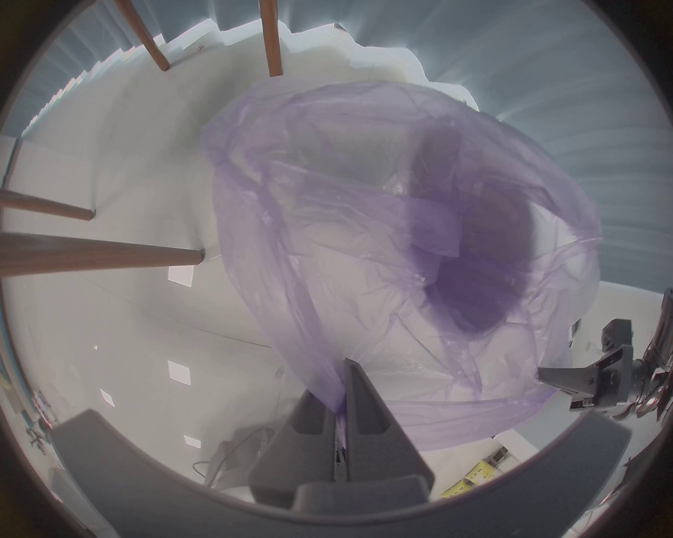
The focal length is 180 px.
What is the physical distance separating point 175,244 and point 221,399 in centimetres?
36.1

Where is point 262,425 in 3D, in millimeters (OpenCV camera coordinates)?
(-188, 397, 358)

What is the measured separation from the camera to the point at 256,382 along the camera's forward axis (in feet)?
1.117

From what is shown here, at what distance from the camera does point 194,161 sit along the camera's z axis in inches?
10.50

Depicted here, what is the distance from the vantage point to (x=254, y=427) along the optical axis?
0.354 m

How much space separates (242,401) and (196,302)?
25.7cm

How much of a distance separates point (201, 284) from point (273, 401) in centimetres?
30.7

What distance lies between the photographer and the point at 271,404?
0.356 metres

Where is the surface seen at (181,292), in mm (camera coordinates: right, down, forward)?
(-301, 44, 286)

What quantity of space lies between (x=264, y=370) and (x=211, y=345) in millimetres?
121

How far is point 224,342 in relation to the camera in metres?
0.315

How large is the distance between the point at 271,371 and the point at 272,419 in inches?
6.40

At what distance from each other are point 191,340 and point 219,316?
91 mm

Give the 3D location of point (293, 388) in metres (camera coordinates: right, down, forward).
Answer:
(-0.097, 0.267, 0.360)

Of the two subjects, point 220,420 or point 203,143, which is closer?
point 203,143

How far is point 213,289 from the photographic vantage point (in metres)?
0.302

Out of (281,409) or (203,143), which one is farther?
(281,409)

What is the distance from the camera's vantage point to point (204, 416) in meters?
0.323

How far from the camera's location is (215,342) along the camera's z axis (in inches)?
12.24

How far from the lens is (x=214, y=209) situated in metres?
0.293
